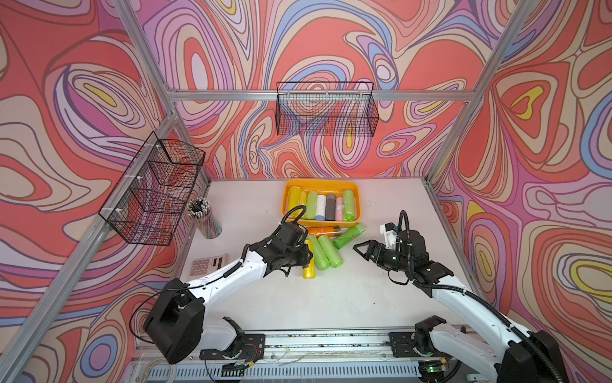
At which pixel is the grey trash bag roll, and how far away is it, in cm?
(331, 200), 108.7 cm
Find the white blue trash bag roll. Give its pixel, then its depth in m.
(321, 214), 1.043 m
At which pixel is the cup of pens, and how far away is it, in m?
(200, 212), 0.872 m
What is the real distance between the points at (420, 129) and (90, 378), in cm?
138.5
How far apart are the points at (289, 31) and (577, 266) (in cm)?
104.8
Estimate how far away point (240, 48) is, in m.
0.809
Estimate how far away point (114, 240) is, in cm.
67.6
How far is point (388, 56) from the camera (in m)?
0.837
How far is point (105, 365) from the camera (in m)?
0.633
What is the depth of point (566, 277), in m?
0.604
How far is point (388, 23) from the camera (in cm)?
76.6
